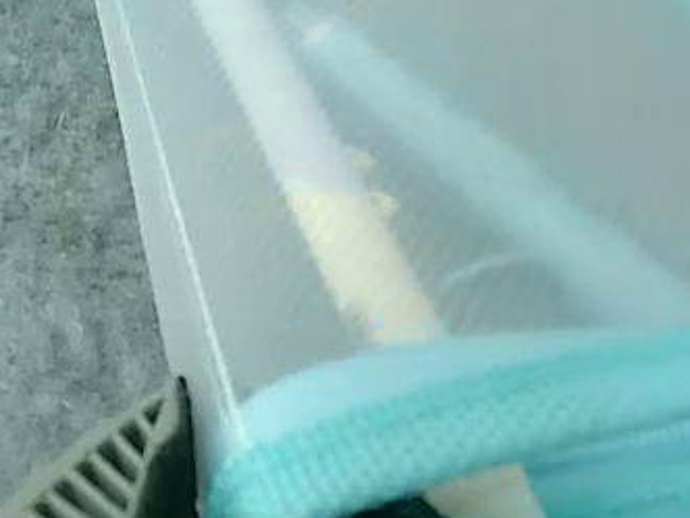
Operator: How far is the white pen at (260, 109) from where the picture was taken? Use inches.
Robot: 6.4 inches.
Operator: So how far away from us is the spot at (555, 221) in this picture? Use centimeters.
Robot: 16.4 centimeters.
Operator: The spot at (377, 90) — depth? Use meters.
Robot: 0.171 meters.
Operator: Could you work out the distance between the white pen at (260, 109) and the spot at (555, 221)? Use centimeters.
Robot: 5.4 centimeters.
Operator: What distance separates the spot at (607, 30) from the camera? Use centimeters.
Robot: 18.4 centimeters.
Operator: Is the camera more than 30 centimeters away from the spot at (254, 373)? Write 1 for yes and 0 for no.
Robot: 0
